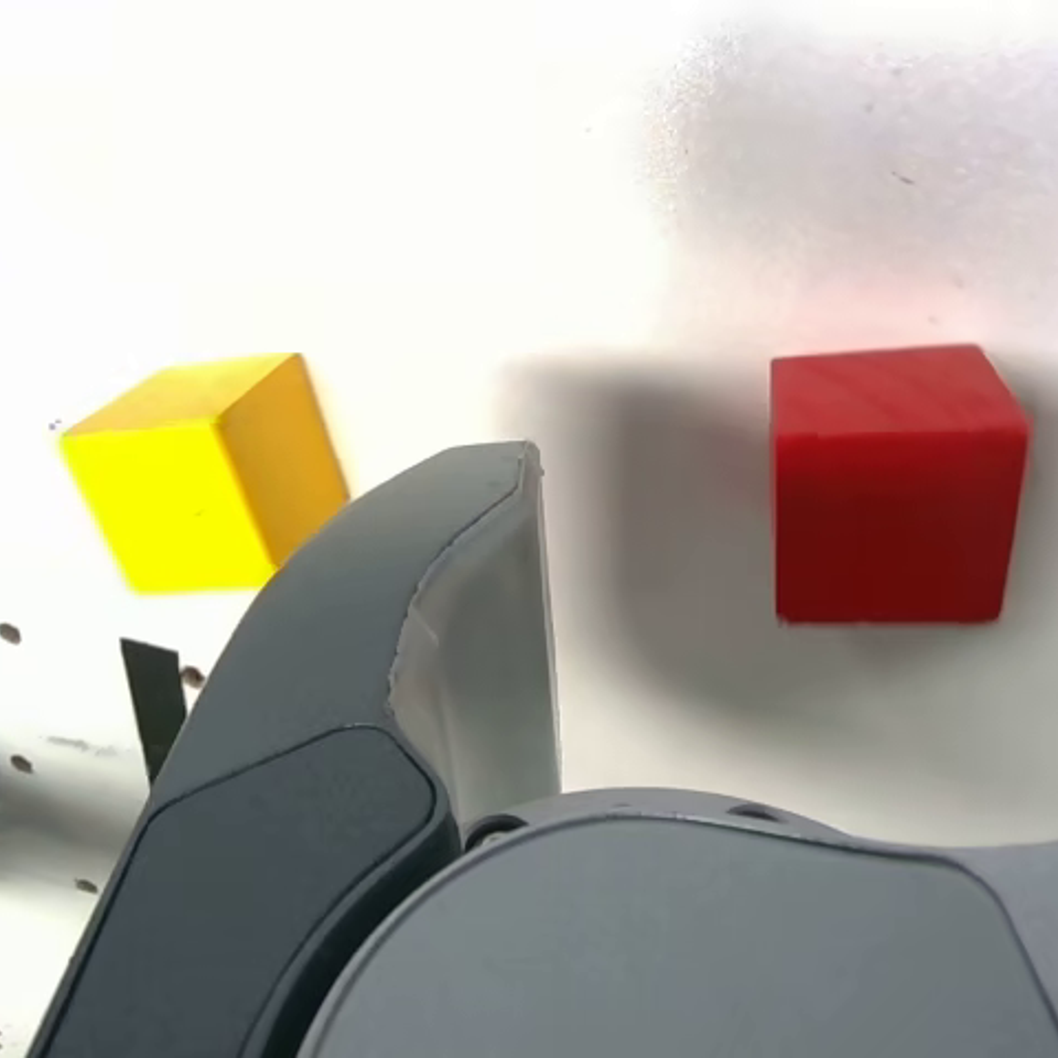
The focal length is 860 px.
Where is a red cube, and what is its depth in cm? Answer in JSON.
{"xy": [895, 483], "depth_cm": 14.4}
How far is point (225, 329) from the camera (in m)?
0.202
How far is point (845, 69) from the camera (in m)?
0.150
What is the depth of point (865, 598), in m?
0.157
